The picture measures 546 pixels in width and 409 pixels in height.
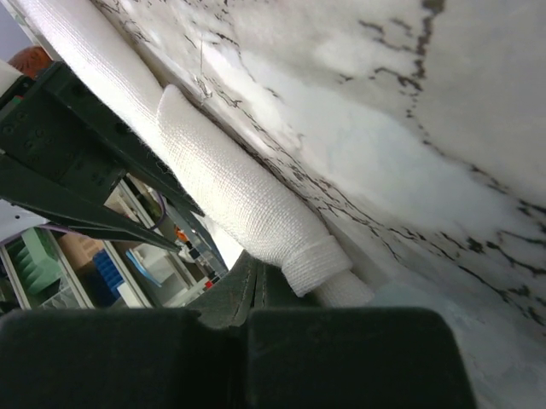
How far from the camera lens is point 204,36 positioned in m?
0.077

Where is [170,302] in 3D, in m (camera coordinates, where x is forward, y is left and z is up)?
(2.163, 0.681, -0.627)

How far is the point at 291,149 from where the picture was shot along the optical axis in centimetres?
7.8

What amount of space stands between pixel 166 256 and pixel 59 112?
2.159 m

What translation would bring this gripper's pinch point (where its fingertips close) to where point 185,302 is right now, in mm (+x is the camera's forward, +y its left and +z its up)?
(2009, 574, -605)

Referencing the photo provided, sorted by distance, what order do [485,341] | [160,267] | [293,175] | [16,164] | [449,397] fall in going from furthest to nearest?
[160,267] > [16,164] > [293,175] > [485,341] > [449,397]

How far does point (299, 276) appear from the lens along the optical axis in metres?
0.088

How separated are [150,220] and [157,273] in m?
0.506

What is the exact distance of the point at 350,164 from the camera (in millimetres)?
63

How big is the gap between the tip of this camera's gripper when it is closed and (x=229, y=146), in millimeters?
62

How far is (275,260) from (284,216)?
0.046ft

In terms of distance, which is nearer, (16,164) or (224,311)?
(224,311)

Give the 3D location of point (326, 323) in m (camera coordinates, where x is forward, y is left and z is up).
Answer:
(0.033, -0.005, -0.012)

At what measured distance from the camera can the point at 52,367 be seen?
31 mm

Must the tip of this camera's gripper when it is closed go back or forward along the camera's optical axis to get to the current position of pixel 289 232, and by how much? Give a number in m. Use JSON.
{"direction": "back", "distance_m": 0.060}

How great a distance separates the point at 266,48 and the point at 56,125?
0.196m

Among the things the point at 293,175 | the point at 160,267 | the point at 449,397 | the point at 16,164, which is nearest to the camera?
the point at 449,397

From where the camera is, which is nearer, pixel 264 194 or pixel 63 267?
pixel 264 194

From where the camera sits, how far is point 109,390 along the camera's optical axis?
2.9cm

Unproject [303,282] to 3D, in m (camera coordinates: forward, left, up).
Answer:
(0.087, -0.007, -0.020)

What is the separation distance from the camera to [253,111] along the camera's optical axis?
8.2 centimetres

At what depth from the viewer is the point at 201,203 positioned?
107 millimetres

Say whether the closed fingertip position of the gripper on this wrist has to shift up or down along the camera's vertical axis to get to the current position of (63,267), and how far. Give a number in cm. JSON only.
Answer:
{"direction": "down", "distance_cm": 39.7}

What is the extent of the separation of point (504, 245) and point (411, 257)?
2.2cm

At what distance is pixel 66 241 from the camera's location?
7.696ft

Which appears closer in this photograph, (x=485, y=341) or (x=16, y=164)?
(x=485, y=341)
